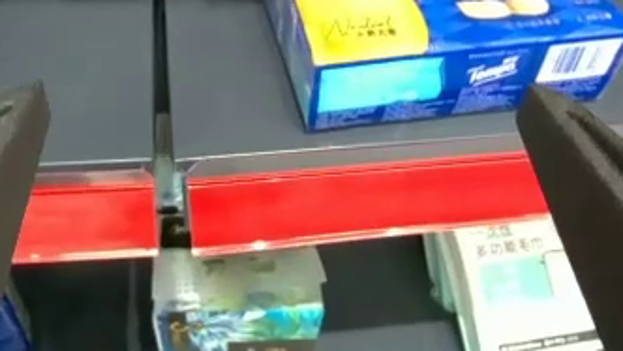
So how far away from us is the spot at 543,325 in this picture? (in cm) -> 67.7 centimetres
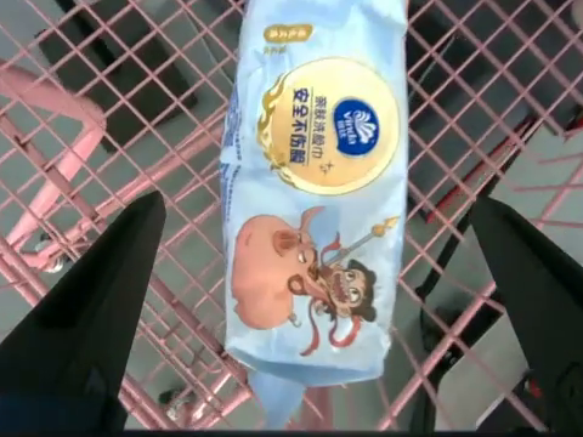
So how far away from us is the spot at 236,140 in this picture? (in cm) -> 17.6 centimetres
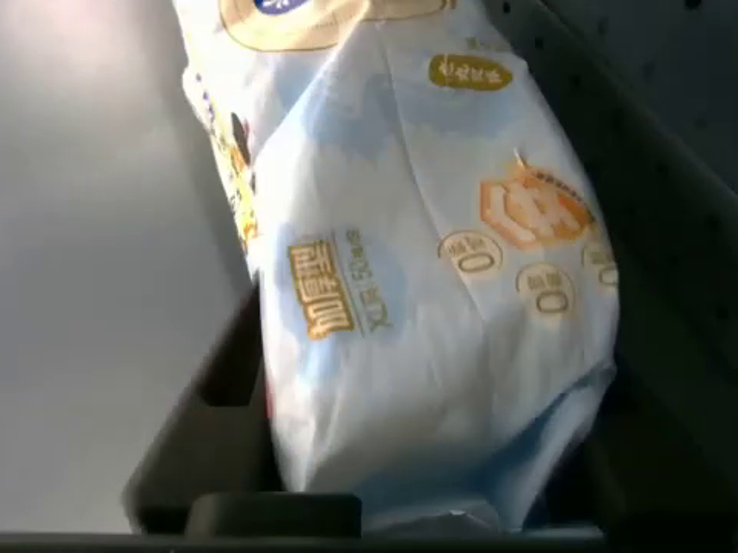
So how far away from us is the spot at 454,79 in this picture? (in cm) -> 9.7 centimetres
